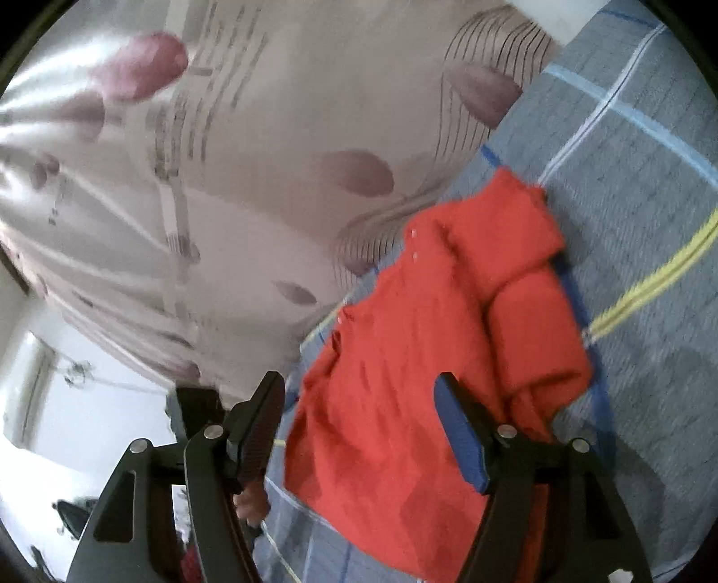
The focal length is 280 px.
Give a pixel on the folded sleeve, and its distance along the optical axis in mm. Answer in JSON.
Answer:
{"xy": [527, 266], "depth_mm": 116}

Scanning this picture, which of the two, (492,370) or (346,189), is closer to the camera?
(492,370)

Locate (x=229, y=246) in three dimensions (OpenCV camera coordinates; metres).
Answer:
(-0.201, -0.088, 0.396)

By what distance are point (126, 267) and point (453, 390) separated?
0.666 meters

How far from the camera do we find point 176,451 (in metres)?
0.065

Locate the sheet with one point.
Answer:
(651, 224)

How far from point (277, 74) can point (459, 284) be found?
230 mm

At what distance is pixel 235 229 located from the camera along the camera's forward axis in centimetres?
35.6

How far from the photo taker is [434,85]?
0.180m

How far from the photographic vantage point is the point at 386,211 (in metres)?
0.303

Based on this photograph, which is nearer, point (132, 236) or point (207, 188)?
point (207, 188)

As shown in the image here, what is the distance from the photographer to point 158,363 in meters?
0.843

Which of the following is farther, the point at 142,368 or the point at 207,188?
the point at 142,368

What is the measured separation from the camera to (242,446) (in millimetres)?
70

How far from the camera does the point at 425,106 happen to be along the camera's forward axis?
0.197m

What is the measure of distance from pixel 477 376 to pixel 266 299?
46.3cm

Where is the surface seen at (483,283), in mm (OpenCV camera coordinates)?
(69, -11, 141)

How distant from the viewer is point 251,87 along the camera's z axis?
0.586ft

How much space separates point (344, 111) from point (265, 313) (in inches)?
17.04
